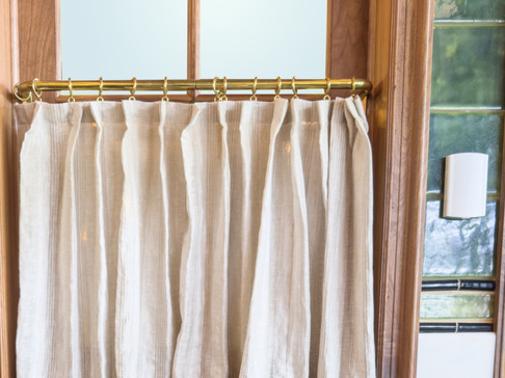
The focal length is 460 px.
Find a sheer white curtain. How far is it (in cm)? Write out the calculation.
Position in the image: (196, 248)
Edges: (22, 248), (371, 248)
Size in the image = 371 - 22 = 349 px
Actual size ≈ 67.9 cm
Depth = focal length · actual size / size in the image = 460 · 67.9 / 349 = 89.5 cm
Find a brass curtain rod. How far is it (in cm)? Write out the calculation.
Position in the image: (185, 86)
Edges: (14, 89), (372, 86)
Size in the image = √((372 - 14)² + (89 - 86)²) = 358 px
Actual size ≈ 68.5 cm
Depth = focal length · actual size / size in the image = 460 · 68.5 / 358 = 88.0 cm
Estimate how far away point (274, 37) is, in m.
0.957
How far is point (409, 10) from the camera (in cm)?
84.9
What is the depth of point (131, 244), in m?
0.886
